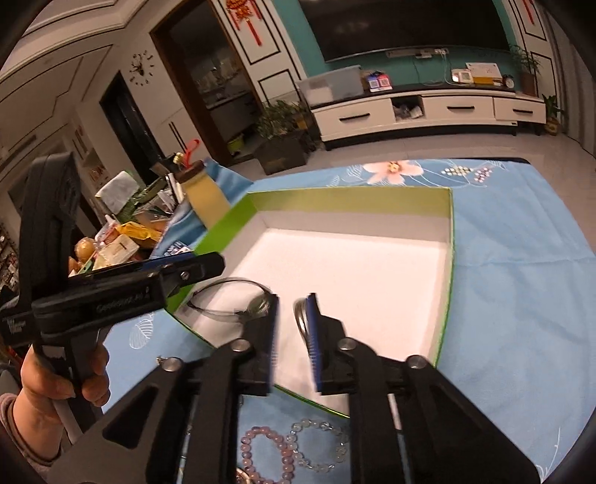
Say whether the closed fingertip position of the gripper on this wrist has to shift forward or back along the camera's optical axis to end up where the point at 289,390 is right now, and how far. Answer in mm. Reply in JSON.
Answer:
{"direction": "forward", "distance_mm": 39}

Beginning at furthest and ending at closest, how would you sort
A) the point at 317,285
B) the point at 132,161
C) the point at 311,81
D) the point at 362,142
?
the point at 132,161 > the point at 362,142 > the point at 311,81 > the point at 317,285

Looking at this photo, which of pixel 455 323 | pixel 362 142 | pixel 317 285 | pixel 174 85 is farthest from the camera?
pixel 174 85

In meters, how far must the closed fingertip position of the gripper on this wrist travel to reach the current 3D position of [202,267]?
0.07

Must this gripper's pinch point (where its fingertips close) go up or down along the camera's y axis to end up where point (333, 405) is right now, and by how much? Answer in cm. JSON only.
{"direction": "down", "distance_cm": 9.5}

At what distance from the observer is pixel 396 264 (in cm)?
22.9

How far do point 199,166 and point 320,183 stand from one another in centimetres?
23.3

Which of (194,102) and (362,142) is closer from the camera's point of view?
(362,142)

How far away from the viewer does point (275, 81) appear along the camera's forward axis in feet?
5.50

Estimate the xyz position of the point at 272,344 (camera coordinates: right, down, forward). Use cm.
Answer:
(-0.9, 4.1, 8.6)

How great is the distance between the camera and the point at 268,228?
0.37 metres

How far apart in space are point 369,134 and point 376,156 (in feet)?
0.95

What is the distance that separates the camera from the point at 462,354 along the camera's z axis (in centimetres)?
13.4

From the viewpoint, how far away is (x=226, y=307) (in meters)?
0.27

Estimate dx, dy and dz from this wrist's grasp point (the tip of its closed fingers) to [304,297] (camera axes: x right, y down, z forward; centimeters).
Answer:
(1.0, 2.4, 11.5)

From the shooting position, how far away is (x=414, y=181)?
33.1 centimetres

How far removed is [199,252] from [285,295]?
0.12 m

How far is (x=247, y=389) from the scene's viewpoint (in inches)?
2.65

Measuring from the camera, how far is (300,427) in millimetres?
143

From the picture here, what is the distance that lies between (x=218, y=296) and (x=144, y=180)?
12.731 feet

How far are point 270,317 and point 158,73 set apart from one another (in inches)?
119.15

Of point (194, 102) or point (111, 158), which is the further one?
point (111, 158)

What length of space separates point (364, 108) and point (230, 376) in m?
1.75

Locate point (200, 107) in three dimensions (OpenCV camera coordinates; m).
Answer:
(-1.116, -1.606, 2.228)

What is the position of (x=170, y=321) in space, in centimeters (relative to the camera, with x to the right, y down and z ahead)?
(-18.8, 12.0, 29.5)

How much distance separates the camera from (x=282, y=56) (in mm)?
1483
